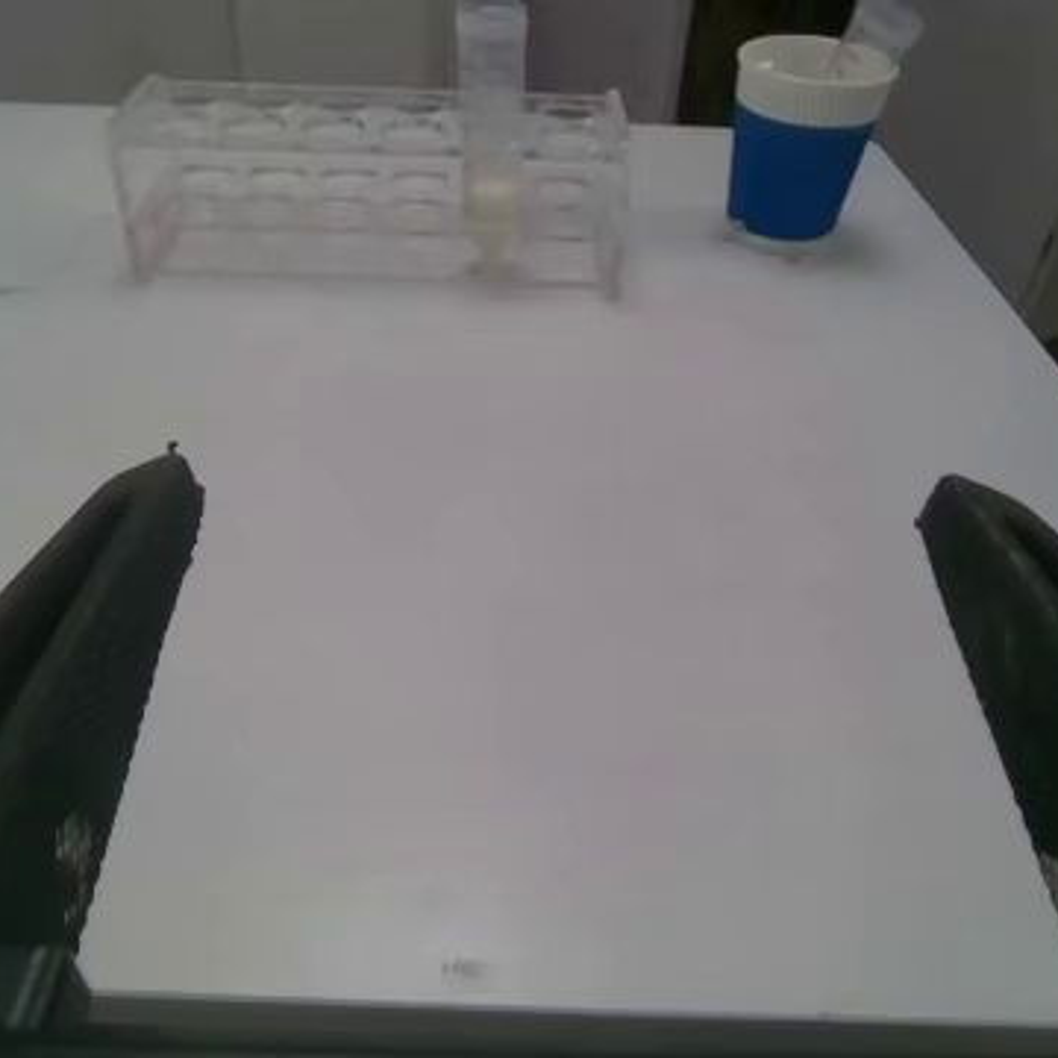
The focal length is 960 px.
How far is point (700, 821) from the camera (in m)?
0.25
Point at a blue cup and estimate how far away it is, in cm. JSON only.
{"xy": [812, 77], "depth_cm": 48.1}
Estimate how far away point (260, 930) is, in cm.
22.6
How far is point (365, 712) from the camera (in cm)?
27.5
